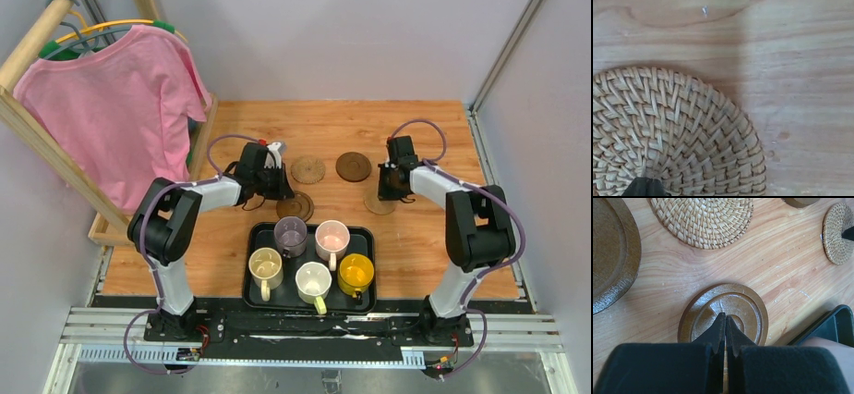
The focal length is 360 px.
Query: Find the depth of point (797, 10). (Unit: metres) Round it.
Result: 0.14 meters
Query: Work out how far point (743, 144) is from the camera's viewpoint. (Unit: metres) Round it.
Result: 0.15 meters
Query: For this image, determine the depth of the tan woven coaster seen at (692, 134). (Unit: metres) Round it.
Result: 0.14 meters
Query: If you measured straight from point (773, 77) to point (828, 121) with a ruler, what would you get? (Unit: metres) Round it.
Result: 0.03 meters
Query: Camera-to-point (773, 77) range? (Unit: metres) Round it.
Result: 0.14 meters
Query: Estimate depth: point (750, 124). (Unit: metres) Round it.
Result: 0.15 meters
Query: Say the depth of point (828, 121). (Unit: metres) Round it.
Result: 0.15 meters
